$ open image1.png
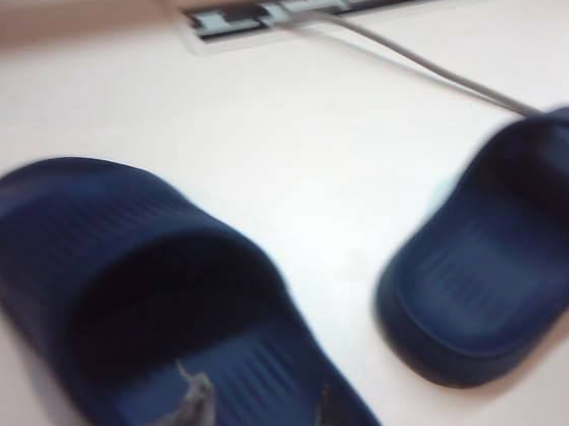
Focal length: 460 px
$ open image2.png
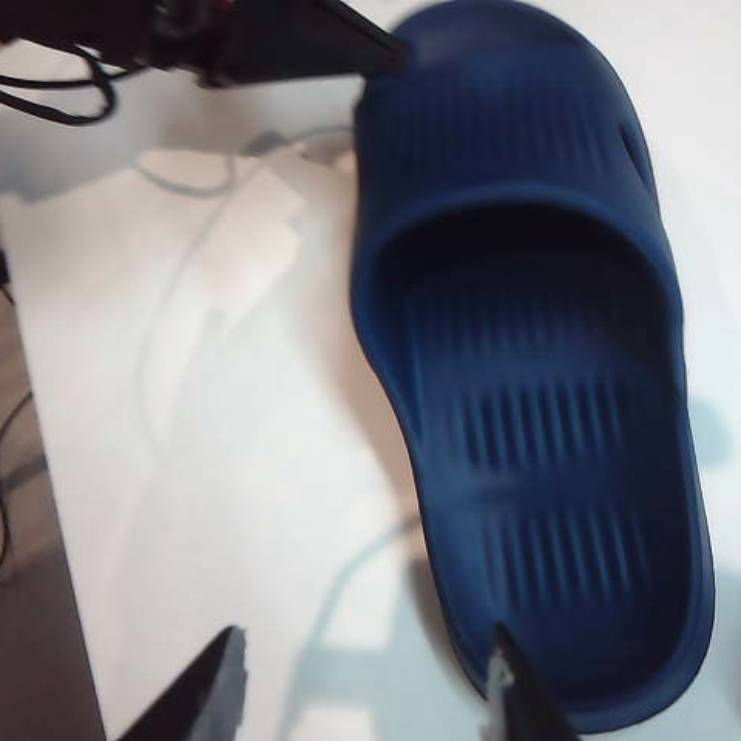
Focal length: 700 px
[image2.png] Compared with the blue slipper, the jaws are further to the left in the image.
